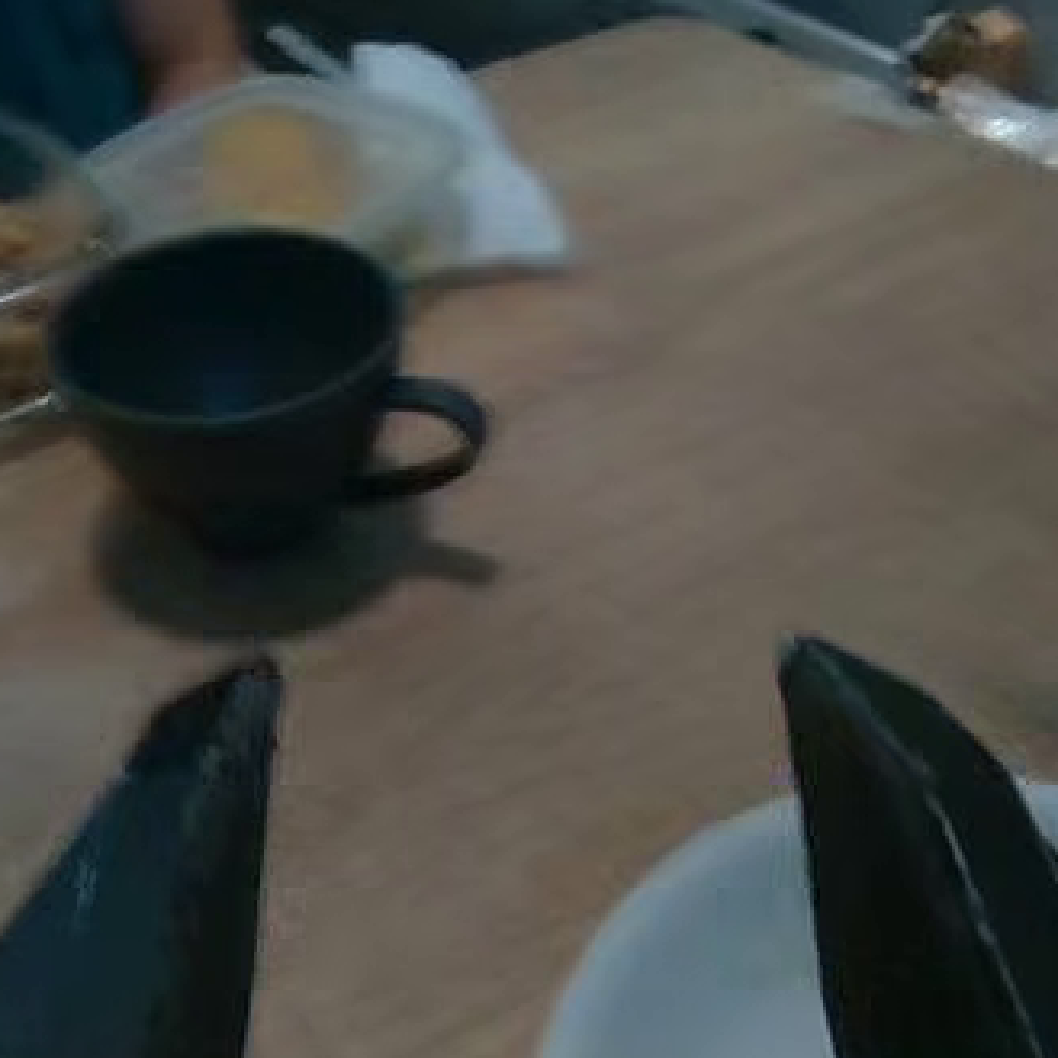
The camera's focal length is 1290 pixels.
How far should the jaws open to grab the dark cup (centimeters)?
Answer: 9.2 cm
